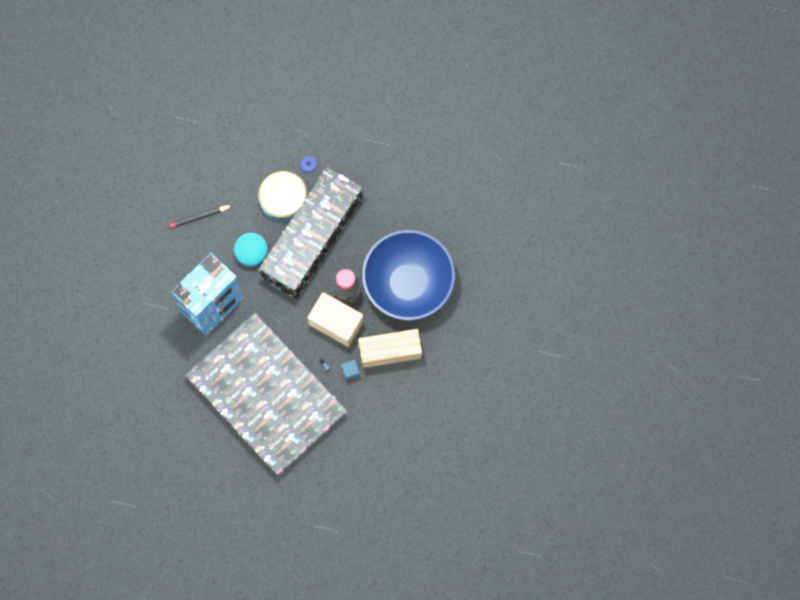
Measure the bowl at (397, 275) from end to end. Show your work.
Real size ~ 15.6 cm
Edges: (363, 275), (453, 275)
Size in the image = 453 - 363 = 90 px
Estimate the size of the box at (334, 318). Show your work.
Real size ~ 8.4 cm
Edges: (314, 307), (357, 331)
Size in the image = sqrt((357 - 314)**2 + (331 - 307)**2) = 49 px
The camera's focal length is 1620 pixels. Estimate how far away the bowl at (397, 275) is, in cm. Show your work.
Distance from the camera = focal length * real size / size in the image = 1620 * 15.6 / 90 = 280.8 cm
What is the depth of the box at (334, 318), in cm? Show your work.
Distance from the camera = focal length * real size / size in the image = 1620 * 8.4 / 49 = 277.7 cm
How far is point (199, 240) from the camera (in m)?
2.858
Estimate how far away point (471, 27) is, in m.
2.956
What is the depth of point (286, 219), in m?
2.852
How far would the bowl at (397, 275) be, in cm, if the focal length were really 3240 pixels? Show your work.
Distance from the camera = focal length * real size / size in the image = 3240 * 15.6 / 90 = 561.6 cm
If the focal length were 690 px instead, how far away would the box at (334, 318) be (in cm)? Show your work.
Distance from the camera = focal length * real size / size in the image = 690 * 8.4 / 49 = 118.3 cm
